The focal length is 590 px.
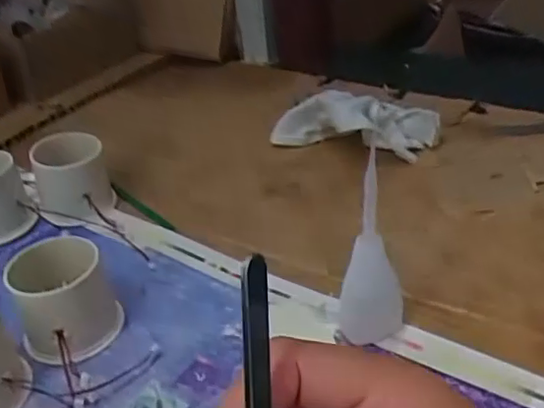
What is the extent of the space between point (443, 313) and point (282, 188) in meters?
0.170

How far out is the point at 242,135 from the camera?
52.5cm

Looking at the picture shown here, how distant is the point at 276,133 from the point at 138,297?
207 mm

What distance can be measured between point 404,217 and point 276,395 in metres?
0.259

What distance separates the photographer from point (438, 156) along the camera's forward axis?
0.477 meters

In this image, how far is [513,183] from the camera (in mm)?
441

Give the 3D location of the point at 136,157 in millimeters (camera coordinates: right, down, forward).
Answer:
(-117, -40, 502)

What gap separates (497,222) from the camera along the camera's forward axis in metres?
0.402

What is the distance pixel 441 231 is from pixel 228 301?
151 millimetres

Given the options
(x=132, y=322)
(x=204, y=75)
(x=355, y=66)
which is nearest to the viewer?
(x=132, y=322)

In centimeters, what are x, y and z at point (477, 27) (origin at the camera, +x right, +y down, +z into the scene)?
(40.4, -34.8, 115.5)

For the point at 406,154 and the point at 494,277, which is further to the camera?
the point at 406,154

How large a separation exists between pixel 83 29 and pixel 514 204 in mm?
536

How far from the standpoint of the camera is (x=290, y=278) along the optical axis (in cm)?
37.1

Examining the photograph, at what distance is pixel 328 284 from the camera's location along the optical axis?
0.366 meters

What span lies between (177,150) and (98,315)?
209mm

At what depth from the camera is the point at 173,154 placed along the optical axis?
507 millimetres

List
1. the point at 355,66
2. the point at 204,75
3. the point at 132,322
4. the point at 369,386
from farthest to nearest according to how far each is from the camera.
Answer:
the point at 355,66 → the point at 204,75 → the point at 132,322 → the point at 369,386

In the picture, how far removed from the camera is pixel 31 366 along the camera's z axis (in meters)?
0.323

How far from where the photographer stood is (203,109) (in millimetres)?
575

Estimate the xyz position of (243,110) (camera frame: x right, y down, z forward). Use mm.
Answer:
(-28, -93, 584)

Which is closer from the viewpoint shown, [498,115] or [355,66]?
[498,115]

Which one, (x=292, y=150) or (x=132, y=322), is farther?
(x=292, y=150)
